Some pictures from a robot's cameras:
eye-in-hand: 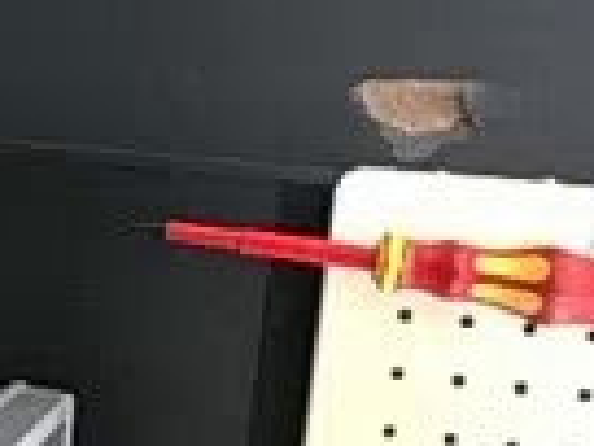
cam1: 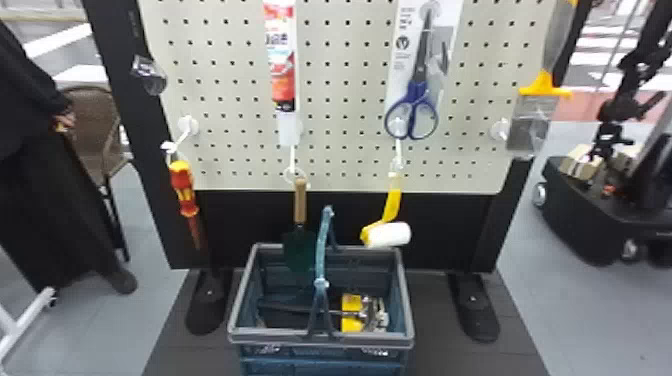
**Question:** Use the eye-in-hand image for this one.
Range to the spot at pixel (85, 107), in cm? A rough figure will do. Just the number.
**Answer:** 52

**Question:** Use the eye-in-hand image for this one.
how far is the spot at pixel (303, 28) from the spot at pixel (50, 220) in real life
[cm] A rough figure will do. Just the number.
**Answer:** 17

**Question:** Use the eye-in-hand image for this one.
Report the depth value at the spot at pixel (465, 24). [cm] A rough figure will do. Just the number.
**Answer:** 53

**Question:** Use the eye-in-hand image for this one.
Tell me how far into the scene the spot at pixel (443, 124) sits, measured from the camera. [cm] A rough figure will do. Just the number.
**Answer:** 52

